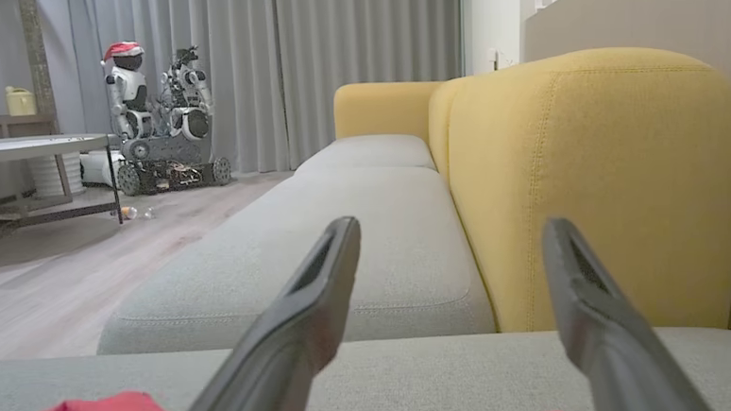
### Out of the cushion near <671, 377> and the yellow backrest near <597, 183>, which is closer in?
cushion

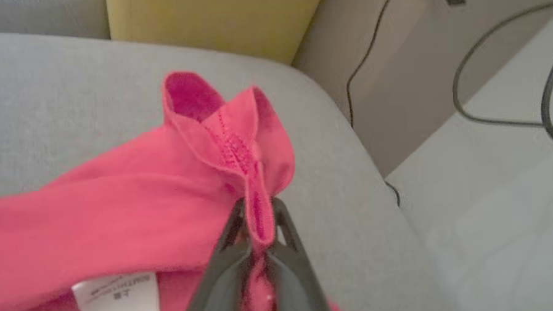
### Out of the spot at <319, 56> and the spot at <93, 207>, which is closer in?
spot at <93, 207>

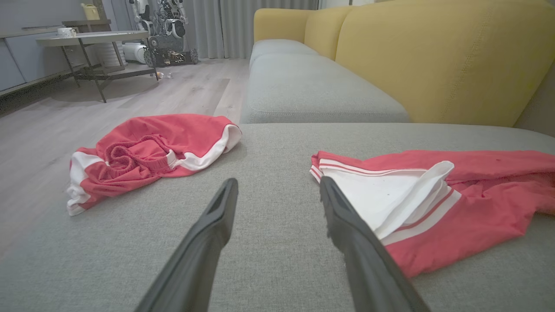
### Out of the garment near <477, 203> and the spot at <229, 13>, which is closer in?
garment near <477, 203>

